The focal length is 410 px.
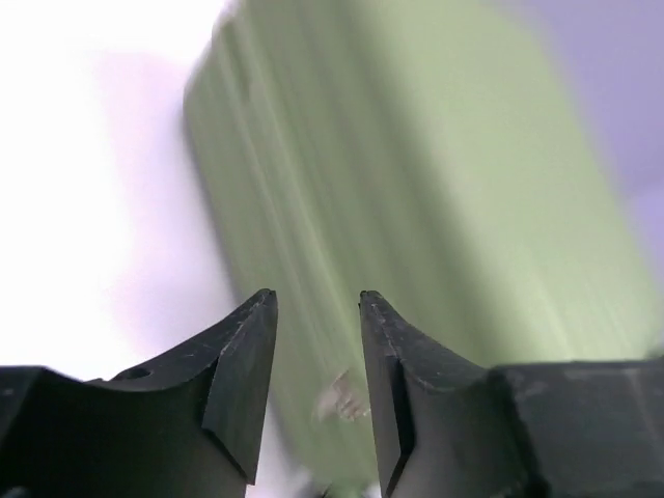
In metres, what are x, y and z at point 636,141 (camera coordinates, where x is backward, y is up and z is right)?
(-0.737, 0.208, 0.553)

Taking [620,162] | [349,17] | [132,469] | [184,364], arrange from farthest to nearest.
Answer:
[620,162]
[349,17]
[184,364]
[132,469]

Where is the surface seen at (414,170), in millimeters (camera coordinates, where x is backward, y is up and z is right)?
(-224, 46, 44)

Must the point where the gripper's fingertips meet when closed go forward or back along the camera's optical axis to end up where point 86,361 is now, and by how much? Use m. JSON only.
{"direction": "forward", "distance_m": 0.151}

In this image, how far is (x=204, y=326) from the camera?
0.367m

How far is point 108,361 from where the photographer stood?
0.309 meters

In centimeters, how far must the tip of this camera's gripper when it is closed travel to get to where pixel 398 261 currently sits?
10.1

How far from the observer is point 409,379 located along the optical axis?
7.1cm

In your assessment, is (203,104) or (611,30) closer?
(203,104)

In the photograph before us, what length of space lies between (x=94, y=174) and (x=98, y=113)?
0.065 meters

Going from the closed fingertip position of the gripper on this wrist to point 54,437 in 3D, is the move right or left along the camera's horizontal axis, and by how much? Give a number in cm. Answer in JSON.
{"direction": "left", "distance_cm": 2.1}

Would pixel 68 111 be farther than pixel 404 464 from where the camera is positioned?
Yes

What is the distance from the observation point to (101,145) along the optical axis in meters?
0.364

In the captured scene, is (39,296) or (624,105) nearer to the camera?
(39,296)

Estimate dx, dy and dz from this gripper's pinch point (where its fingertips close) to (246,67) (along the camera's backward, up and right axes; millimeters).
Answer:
(-162, 160, -62)

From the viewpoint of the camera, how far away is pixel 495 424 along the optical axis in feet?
0.125

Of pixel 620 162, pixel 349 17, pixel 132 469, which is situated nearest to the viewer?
pixel 132 469

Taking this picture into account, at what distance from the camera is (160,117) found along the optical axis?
0.412 m

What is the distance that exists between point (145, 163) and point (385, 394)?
0.370 metres

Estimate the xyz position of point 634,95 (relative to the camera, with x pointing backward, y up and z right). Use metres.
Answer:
(-0.655, 0.259, 0.489)

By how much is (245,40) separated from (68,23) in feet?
0.685

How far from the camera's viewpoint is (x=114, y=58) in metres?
0.402

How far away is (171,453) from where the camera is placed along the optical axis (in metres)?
0.061

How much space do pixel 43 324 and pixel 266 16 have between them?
0.903 feet

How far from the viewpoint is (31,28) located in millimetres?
360

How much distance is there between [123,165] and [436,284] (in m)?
0.307
